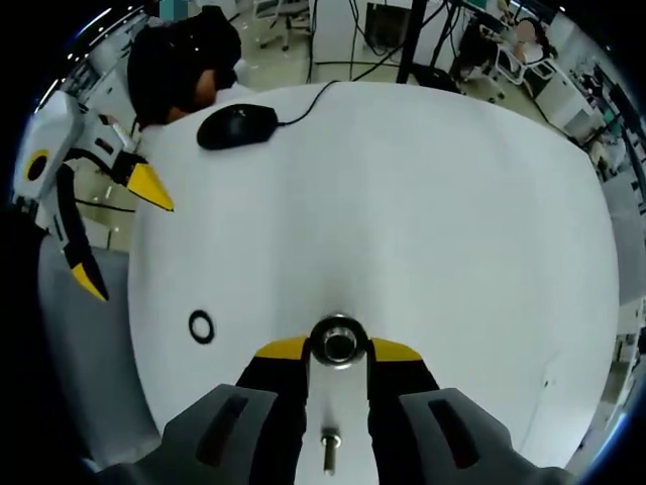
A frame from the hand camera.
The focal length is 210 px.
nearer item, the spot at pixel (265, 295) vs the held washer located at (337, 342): The held washer located at (337, 342).
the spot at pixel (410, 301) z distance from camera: 18.0 cm.
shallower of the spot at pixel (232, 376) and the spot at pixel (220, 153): The spot at pixel (232, 376).
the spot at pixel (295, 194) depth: 20.6 cm.
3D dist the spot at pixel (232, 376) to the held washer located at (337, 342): 13.2 cm.
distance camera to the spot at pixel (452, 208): 19.8 cm.
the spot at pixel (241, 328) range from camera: 17.9 cm.
